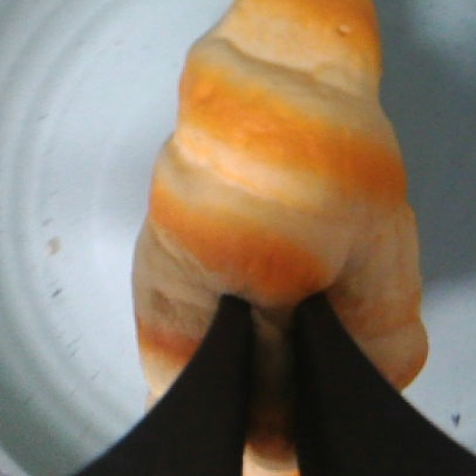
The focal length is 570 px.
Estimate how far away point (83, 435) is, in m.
0.18
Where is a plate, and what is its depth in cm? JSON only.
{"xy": [41, 113], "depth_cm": 16.3}
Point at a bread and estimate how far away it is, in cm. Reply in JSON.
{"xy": [278, 203], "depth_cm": 11.2}
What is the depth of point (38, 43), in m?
0.15
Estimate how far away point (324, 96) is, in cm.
12.0
